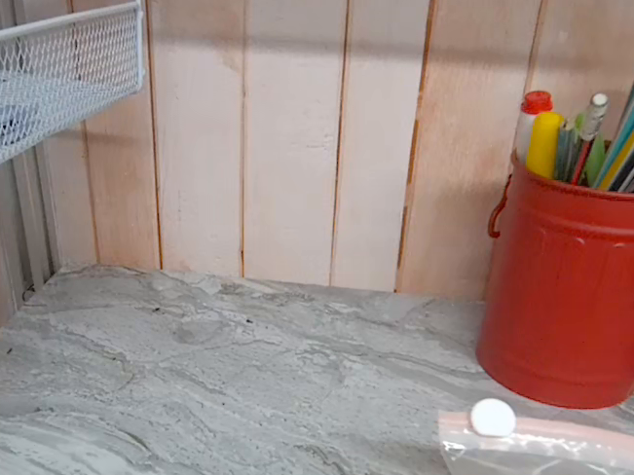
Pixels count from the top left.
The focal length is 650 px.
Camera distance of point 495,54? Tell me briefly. 438 millimeters.
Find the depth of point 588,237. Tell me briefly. About 329 millimeters from the camera.
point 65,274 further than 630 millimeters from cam nope
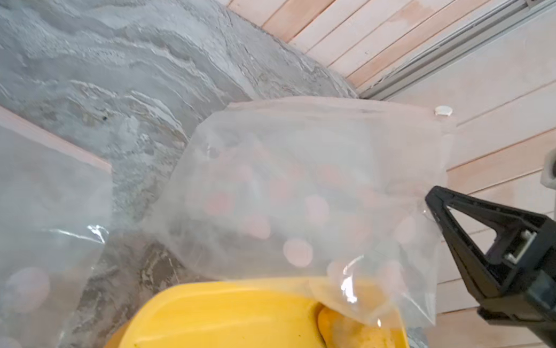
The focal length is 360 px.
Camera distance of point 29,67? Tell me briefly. 280 millimeters.
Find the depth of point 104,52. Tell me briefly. About 334 millimeters from the camera.
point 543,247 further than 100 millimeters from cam yep
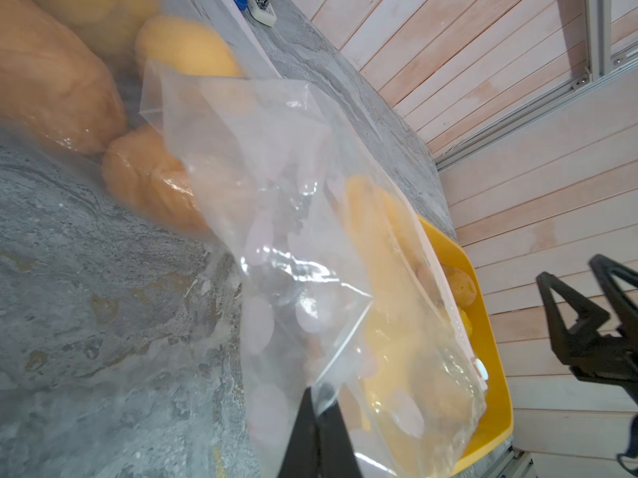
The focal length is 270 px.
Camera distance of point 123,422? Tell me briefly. 140 millimeters.
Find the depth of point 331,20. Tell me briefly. About 489 millimeters from the camera.
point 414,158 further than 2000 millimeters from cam nope
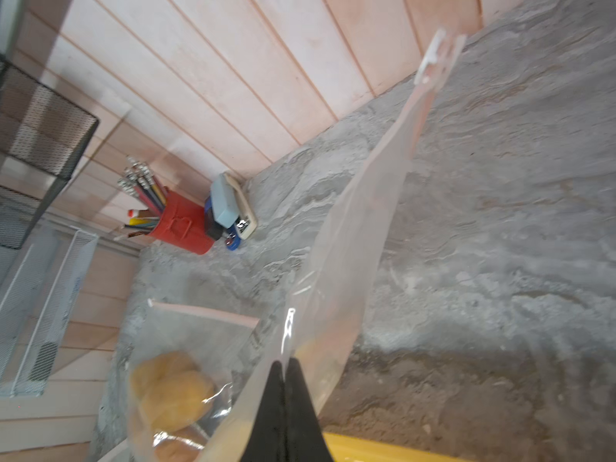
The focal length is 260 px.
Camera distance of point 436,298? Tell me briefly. 256 millimeters.
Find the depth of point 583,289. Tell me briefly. About 205 millimeters from the camera.
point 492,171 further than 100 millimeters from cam yep
